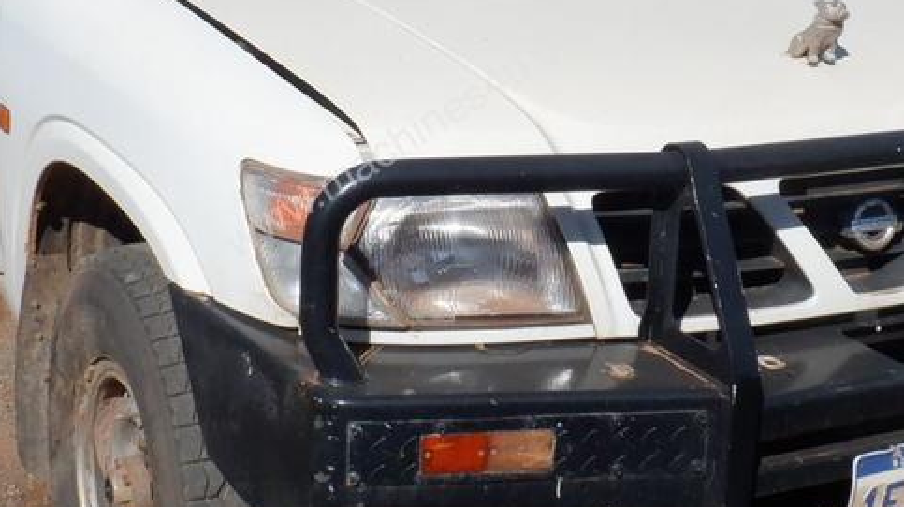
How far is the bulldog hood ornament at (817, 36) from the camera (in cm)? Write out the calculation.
Opposite edges: (835, 0), (809, 65)
Real span ≈ 12.7 cm
Apparent span = sqrt((835 - 809)^2 + (65 - 0)^2) = 70 px
Focal length ≈ 1770 px
Depth = focal length * real span / apparent span = 1770 * 12.7 / 70 = 321.1 cm
